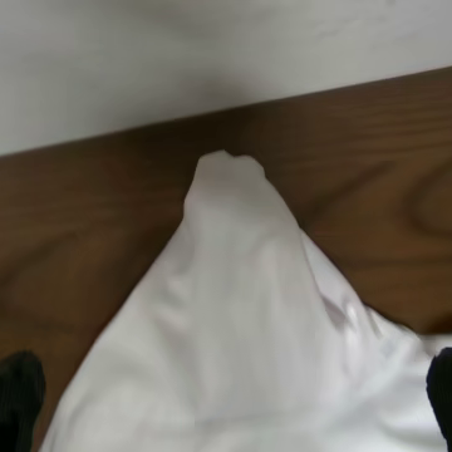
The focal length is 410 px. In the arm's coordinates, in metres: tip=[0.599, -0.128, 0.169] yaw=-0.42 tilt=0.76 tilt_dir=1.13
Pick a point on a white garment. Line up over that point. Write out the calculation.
White garment: at (244, 362)
Where the gripper would land: (229, 360)
Offset right in the picture ≈ 0.009 m
Offset up in the picture ≈ -0.001 m
Picture right, in the arm's axes = (cos(yaw), sin(yaw)) = (cos(-0.42), sin(-0.42)) = (0.913, -0.408)
Picture up, in the arm's axes = (-sin(yaw), cos(yaw)) = (0.408, 0.913)
Move = offset right * picture right + offset up * picture up = 0.009 * (0.913, -0.408) + (-0.001) * (0.408, 0.913) = (0.008, -0.005) m
New position = tip + move = (0.599, -0.128) + (0.008, -0.005) = (0.607, -0.133) m
Distance to move = sqrt(0.008^2 + (-0.005)^2) = 0.009 m
Lined up already (within 0.02 m)? 0.009 < 0.02, so yes
